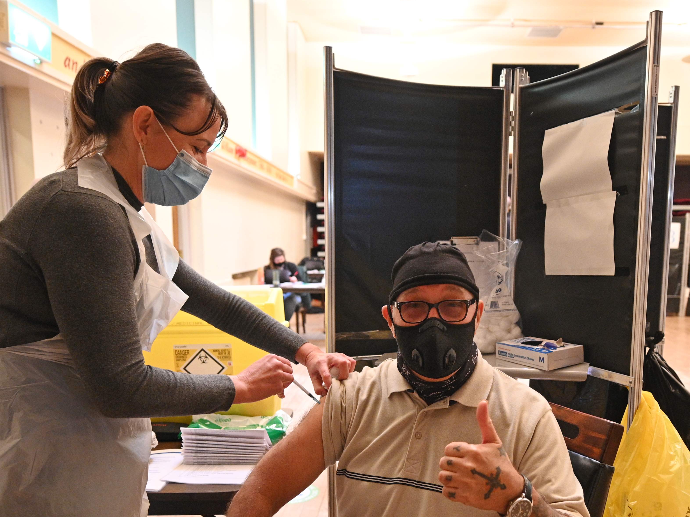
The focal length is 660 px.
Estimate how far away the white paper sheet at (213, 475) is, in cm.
152.9
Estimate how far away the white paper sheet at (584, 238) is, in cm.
209.6
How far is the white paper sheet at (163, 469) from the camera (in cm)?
158.9
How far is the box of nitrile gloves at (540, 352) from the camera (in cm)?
213.3
